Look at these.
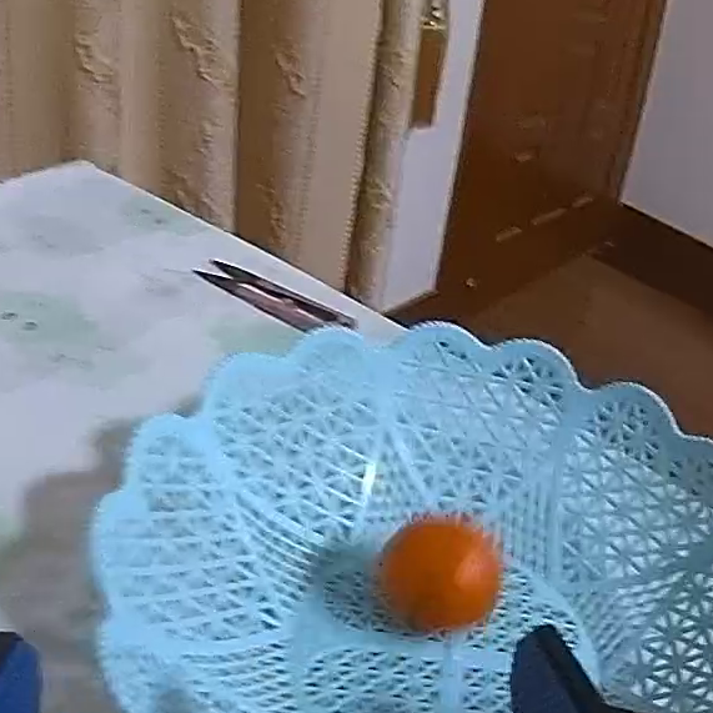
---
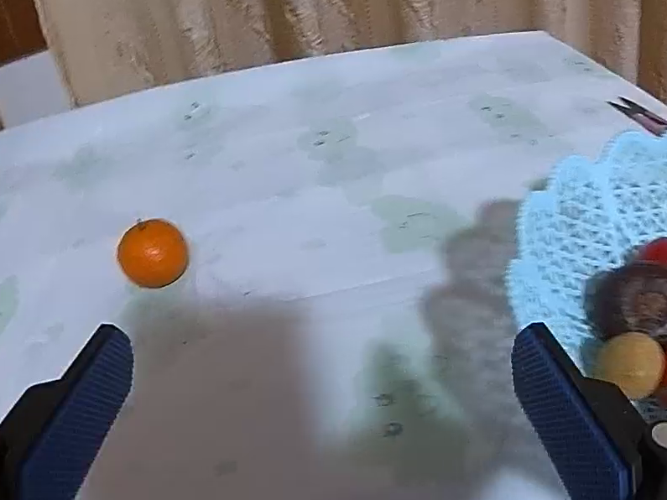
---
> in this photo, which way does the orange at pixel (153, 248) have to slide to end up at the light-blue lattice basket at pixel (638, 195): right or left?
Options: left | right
right
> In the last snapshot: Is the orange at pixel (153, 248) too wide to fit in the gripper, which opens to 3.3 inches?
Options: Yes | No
No
